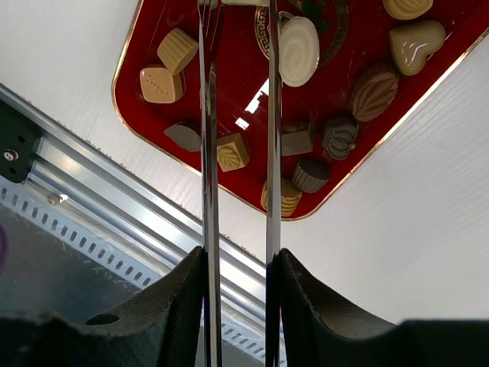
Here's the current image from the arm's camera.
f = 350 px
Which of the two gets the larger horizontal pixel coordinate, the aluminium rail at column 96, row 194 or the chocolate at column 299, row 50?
the chocolate
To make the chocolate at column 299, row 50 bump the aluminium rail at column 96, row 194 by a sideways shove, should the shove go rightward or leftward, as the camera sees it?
leftward
